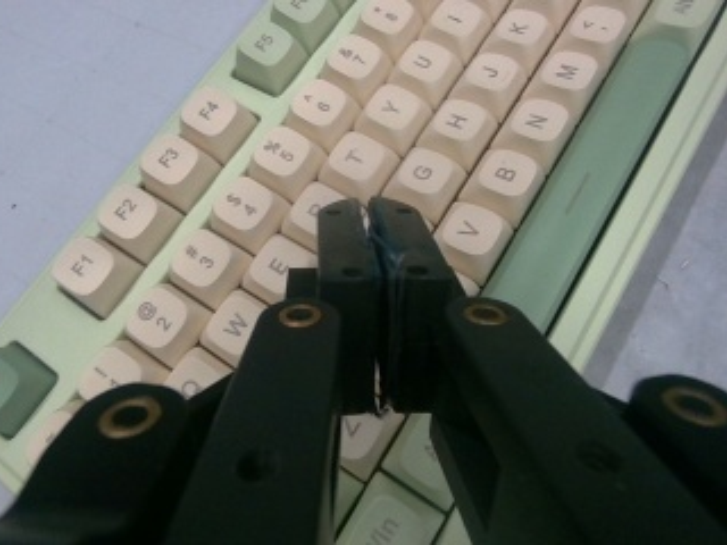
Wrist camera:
the spot at pixel (680, 264) z distance from camera	14.6 cm
closest between the spot at pixel (419, 355) and the spot at pixel (5, 71)	the spot at pixel (419, 355)
camera depth of the spot at pixel (487, 169)	13.3 cm
the spot at pixel (682, 23) depth	14.3 cm
